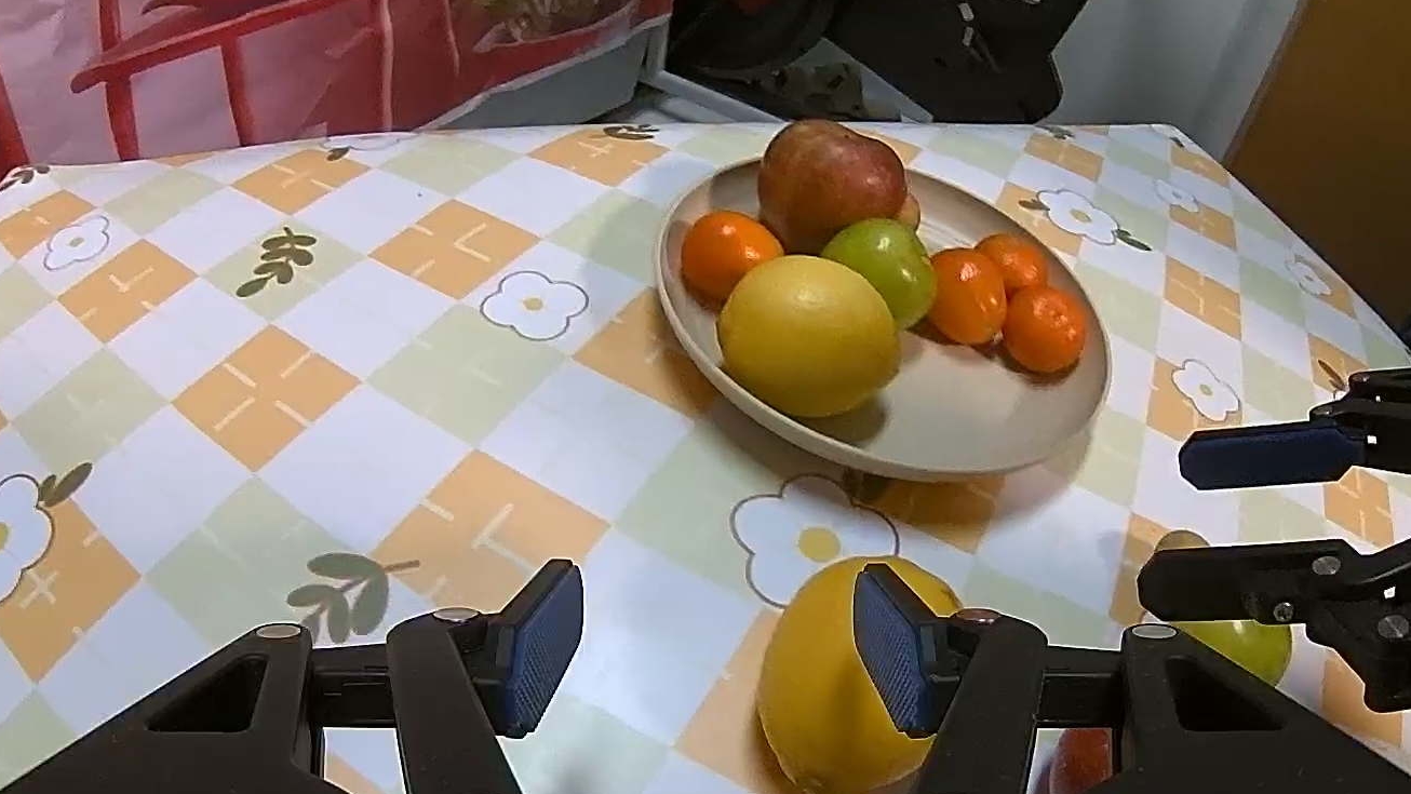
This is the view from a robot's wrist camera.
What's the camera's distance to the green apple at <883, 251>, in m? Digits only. 0.300
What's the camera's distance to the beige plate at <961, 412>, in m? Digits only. 0.309
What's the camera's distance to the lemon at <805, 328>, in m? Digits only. 0.261
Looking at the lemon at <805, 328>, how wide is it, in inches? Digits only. 2.3
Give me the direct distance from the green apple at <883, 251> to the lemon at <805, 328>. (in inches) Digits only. 2.4
